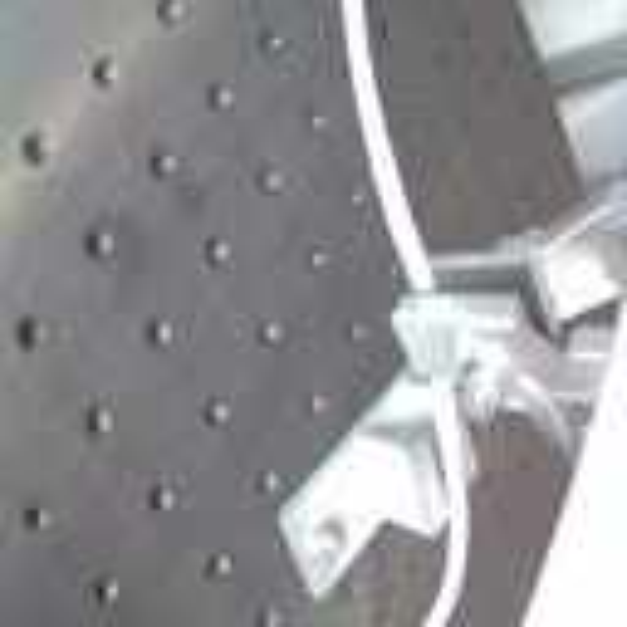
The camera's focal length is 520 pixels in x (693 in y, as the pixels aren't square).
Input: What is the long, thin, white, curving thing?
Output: a cable or tube
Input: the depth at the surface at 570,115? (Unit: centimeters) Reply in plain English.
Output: Close to 80.6 centimetres.
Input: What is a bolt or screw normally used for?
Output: fastening parts together
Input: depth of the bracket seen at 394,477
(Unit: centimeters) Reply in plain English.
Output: 16.9 centimetres, roughly.
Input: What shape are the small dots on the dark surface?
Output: round
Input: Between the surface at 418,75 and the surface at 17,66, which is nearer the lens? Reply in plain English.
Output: The surface at 17,66 is nearer.
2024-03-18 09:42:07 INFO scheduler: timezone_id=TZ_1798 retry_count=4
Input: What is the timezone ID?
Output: TZ_1798
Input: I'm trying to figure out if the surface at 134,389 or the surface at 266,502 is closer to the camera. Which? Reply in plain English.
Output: The surface at 134,389 is closer to the camera.
